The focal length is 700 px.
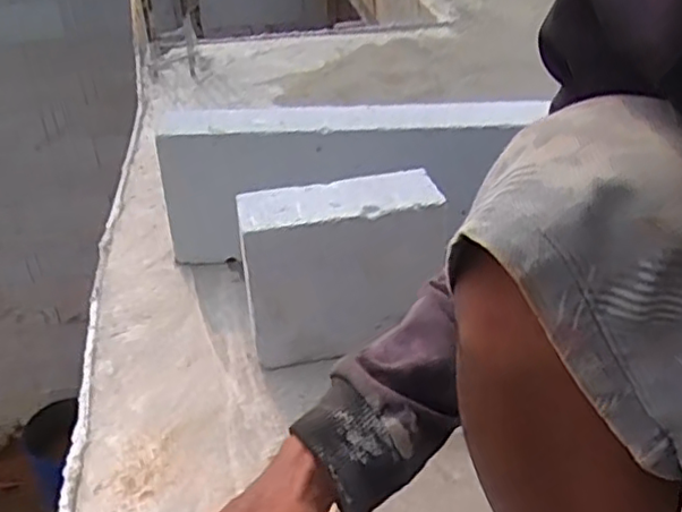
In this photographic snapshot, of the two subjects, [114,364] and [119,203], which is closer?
[114,364]

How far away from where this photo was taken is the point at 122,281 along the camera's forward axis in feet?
3.12

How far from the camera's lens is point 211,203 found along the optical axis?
902mm

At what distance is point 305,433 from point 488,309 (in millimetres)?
173

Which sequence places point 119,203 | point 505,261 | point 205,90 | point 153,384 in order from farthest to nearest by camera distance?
point 205,90, point 119,203, point 153,384, point 505,261

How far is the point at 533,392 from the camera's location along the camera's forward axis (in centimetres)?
26.7

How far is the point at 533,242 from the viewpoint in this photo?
224mm

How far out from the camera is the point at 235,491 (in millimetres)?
695

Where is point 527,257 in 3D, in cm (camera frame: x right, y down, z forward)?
(5.9, 0.1, 22.4)

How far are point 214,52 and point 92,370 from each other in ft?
3.17

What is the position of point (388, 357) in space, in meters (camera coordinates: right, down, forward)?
(0.028, 0.061, 0.422)

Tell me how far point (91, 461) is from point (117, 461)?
2.5 cm

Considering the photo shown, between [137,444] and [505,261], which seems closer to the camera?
[505,261]

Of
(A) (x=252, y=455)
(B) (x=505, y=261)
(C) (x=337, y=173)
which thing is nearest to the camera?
(B) (x=505, y=261)

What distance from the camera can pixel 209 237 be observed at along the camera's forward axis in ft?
3.09

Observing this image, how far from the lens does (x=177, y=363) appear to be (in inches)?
32.61

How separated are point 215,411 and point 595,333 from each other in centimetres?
58.9

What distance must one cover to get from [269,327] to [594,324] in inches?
22.52

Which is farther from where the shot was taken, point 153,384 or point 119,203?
point 119,203

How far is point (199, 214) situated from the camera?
0.91m

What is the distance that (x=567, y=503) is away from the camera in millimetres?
323

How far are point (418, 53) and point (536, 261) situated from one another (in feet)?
4.78

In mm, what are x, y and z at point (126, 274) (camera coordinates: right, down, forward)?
(-294, 26, 964)
